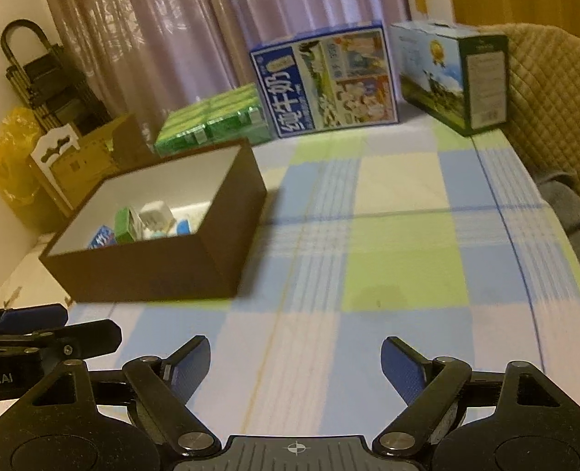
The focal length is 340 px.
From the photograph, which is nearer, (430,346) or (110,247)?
(430,346)

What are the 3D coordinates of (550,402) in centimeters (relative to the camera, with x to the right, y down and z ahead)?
(6.2, 3.9, 5.7)

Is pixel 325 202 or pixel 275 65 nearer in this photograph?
pixel 325 202

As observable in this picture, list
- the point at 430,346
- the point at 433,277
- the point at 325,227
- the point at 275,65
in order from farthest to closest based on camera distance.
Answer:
the point at 275,65 → the point at 325,227 → the point at 433,277 → the point at 430,346

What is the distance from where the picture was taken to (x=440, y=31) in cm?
53.0

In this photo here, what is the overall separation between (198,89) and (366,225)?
1.600 meters

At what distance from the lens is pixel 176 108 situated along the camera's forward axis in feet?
5.957

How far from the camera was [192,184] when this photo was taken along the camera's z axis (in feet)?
2.070

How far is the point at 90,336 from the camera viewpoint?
0.516 ft

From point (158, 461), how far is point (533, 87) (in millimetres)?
921

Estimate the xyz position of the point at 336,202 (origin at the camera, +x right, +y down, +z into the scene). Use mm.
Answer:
(74, -53, 546)

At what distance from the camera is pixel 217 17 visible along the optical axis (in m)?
1.387

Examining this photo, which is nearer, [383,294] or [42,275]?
[383,294]

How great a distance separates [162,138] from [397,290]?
643 millimetres

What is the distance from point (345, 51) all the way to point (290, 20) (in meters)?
1.041

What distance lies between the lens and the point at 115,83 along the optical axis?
1.744 m

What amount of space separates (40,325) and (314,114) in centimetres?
67.1

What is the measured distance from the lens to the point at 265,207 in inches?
23.34

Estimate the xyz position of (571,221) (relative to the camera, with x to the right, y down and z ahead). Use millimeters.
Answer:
(653, -47, 603)

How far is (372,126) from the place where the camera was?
2.353 ft

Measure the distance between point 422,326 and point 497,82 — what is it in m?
0.504

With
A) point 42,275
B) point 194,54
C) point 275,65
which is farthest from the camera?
point 194,54

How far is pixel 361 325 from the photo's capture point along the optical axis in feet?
1.190
